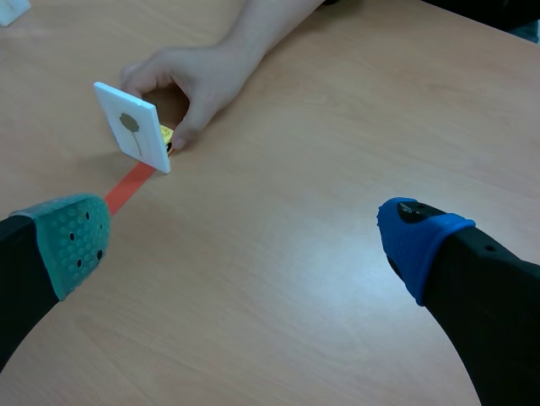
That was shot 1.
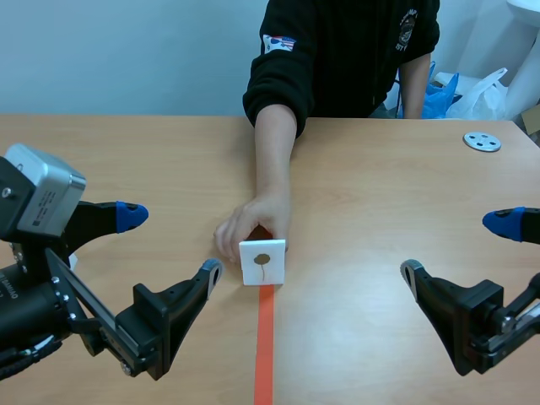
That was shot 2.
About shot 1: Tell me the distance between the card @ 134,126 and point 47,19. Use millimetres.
About 291 millimetres
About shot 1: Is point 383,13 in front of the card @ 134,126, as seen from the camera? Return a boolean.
False
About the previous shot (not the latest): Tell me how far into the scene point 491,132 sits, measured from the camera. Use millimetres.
About 389 millimetres
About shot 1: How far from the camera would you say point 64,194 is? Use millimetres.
About 314 millimetres
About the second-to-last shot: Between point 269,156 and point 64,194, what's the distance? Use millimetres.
About 203 millimetres
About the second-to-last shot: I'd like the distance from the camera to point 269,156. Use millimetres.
About 351 millimetres
